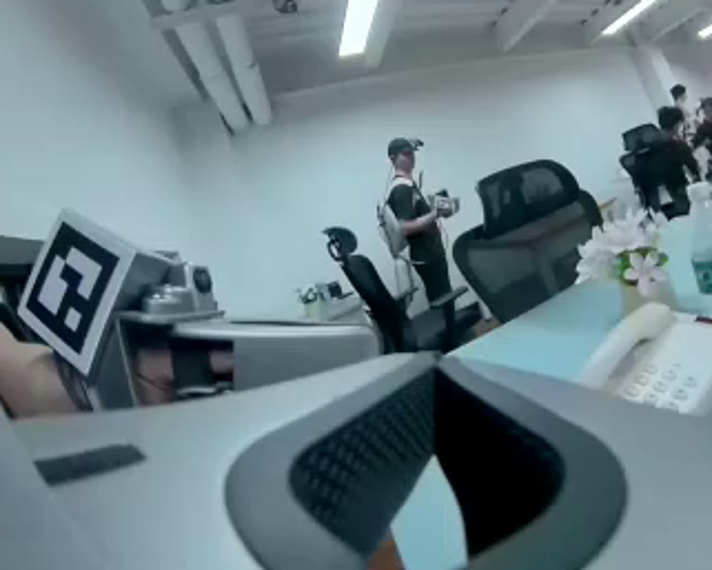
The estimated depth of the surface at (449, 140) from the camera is 294.8cm.
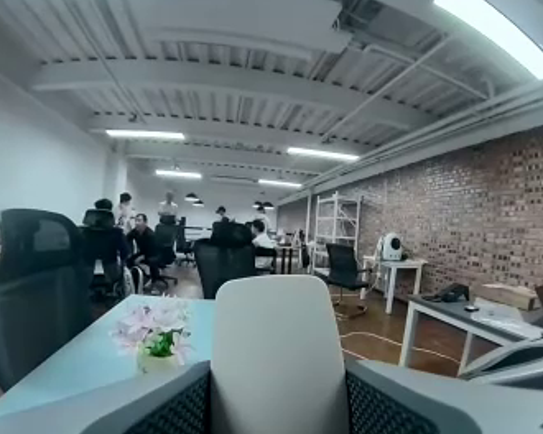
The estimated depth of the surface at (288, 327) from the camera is 9.4cm.
